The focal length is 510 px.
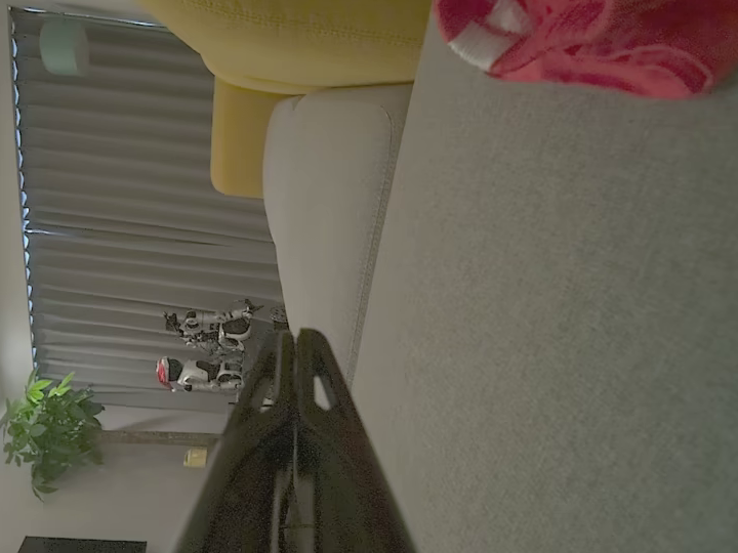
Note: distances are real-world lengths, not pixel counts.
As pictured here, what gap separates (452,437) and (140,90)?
378.1 cm

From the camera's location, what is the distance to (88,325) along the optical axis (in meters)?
3.81

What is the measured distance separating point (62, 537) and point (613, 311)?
3.51 metres

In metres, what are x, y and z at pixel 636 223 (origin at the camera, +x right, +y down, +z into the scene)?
(0.082, -0.016, 0.171)

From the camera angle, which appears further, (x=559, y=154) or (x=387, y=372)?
(x=387, y=372)

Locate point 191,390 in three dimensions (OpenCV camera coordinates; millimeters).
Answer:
(-1500, 968, 4069)

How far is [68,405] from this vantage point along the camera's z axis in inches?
125.88

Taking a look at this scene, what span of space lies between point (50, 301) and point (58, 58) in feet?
6.18

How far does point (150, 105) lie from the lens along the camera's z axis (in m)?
3.43

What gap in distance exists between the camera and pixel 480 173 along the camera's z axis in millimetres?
264

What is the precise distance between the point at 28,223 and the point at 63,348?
105.7 cm

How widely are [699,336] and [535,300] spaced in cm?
6.7

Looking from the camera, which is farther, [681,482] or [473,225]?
[473,225]

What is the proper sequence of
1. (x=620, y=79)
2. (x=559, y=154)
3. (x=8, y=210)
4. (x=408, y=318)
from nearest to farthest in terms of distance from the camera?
1. (x=620, y=79)
2. (x=559, y=154)
3. (x=408, y=318)
4. (x=8, y=210)

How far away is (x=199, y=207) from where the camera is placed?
371.7 centimetres

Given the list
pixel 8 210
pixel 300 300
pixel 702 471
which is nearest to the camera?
pixel 702 471

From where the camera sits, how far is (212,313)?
3.61 m

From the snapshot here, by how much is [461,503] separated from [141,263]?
3.95 m

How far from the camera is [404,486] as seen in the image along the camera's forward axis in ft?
1.01

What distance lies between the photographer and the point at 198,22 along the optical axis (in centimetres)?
50.9

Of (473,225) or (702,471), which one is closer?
(702,471)

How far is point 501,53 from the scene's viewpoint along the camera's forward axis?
0.18 m

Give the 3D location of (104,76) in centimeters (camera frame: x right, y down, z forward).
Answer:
(-181.3, -138.8, 330.6)
